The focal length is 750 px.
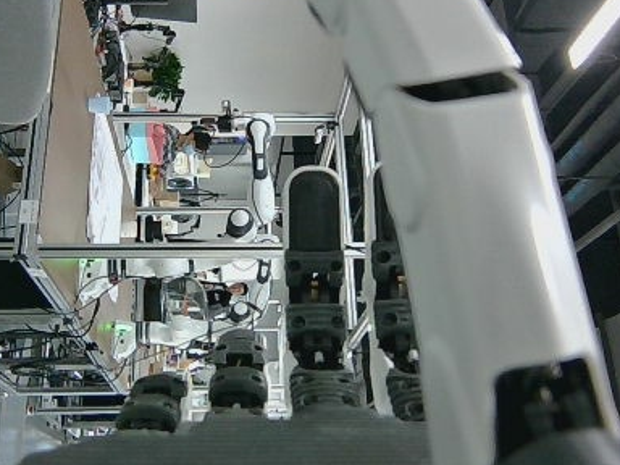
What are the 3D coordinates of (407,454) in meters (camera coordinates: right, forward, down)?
(0.012, 0.094, 0.027)

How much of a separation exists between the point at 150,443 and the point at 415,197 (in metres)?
0.05

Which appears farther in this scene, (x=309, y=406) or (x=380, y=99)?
(x=309, y=406)

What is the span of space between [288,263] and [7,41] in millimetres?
1752

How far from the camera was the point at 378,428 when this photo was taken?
103 millimetres

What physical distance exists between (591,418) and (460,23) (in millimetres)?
46

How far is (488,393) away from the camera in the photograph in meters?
0.08

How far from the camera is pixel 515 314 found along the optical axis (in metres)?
0.08

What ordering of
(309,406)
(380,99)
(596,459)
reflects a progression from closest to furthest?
1. (596,459)
2. (380,99)
3. (309,406)

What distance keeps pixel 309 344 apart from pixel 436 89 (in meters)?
0.12

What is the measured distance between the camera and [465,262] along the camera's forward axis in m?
0.08

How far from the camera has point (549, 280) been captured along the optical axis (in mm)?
77

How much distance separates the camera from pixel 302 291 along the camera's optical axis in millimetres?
208

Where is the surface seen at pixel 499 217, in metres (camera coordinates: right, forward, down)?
(0.020, 0.080, -0.002)

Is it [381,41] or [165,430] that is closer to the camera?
[381,41]

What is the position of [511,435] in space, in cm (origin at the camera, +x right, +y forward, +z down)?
(1.9, 7.5, 2.0)

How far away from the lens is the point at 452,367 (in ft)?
0.26

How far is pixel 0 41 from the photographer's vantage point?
173.4 cm

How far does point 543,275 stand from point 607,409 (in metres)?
0.01

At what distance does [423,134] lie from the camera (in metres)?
0.09

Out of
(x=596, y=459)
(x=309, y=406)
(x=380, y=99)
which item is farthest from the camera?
(x=309, y=406)
